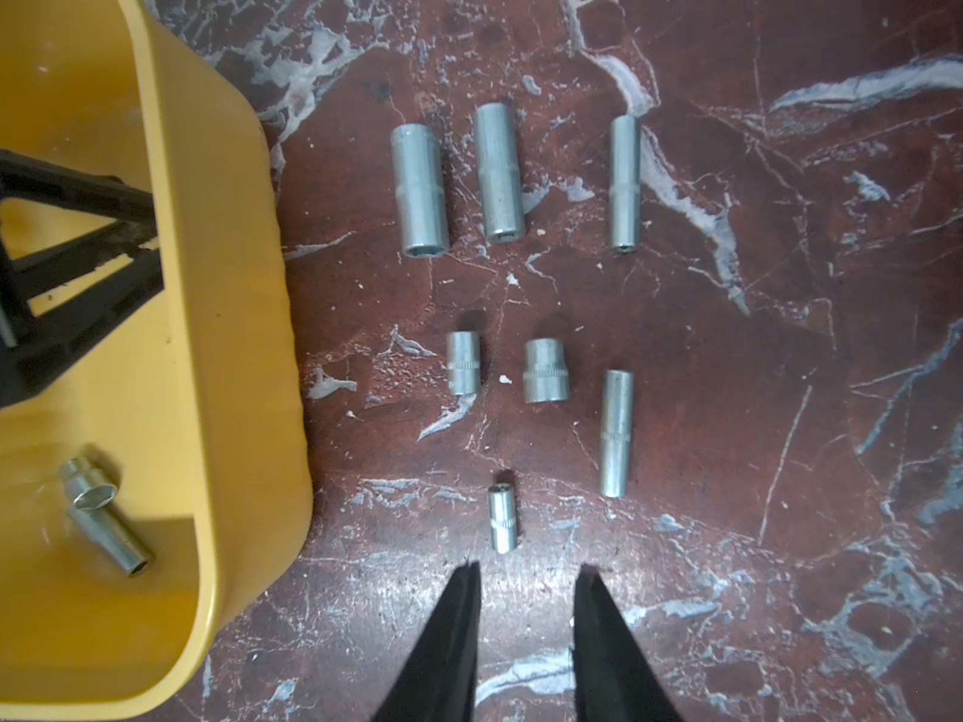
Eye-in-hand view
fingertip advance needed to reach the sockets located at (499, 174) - 4.4 inches
